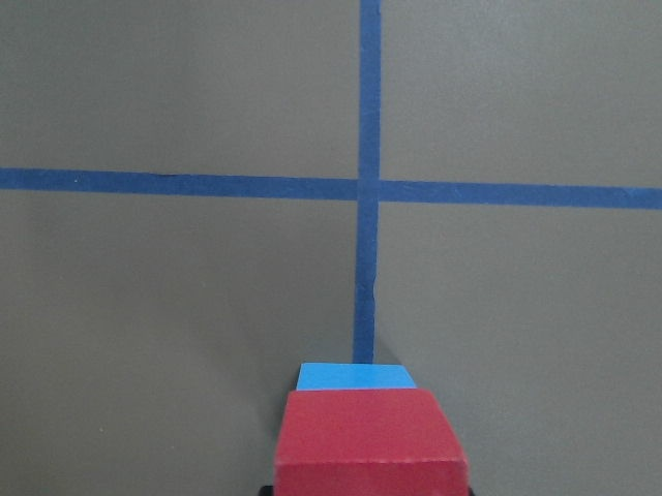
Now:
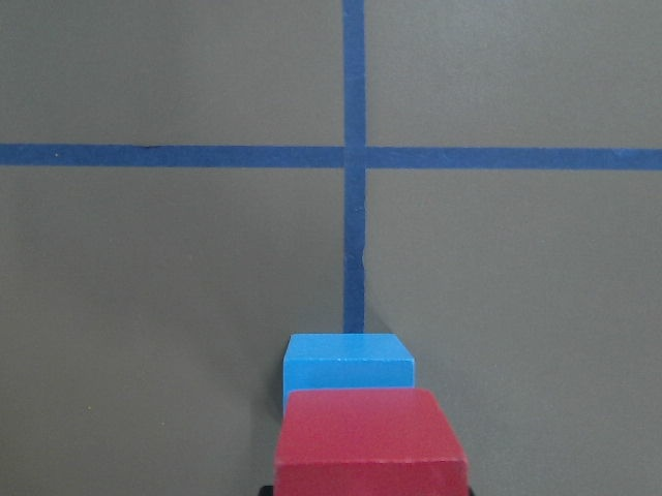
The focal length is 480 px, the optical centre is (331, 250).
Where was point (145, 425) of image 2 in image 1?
[154, 448]
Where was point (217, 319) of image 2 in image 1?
[228, 346]
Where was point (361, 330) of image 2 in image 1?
[370, 360]
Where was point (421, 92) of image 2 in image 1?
[435, 128]
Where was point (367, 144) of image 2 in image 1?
[381, 177]
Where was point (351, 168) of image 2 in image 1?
[364, 201]
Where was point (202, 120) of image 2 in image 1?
[219, 150]
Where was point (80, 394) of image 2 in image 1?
[91, 416]
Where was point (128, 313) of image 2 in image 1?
[141, 338]
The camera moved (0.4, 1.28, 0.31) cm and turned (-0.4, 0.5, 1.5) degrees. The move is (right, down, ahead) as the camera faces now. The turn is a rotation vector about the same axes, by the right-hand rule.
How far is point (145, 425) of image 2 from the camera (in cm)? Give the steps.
Same point in image 1: (154, 448)
Lens distortion: small
With the camera's turn undone = (154, 448) rotated by (0.4, -0.5, -1.5) degrees = (155, 449)
Disparity in y = 449 − 425 = 24 px
Pixels from centre = 449 − 250 = 199 px
Depth = (focal length × move down − pixels from centre × move ahead) ÷ disparity = (480 × 1.28 − 199 × 0.31) ÷ 24 = (614.4 − 61.69) ÷ 24 = 552.71 ÷ 24 = 23.0 cm
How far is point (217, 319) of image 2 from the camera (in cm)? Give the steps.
Same point in image 1: (228, 346)
Lens distortion: small
With the camera's turn undone = (228, 346) rotated by (0.4, -0.5, -1.5) degrees = (226, 345)
Disparity in y = 345 − 319 = 26 px
Pixels from centre = 345 − 250 = 95 px
Depth = (focal length × move down − pixels from centre × move ahead) ÷ disparity = (480 × 1.28 − 95 × 0.31) ÷ 26 = (614.4 − 29.45) ÷ 26 = 584.95 ÷ 26 = 22.5 cm
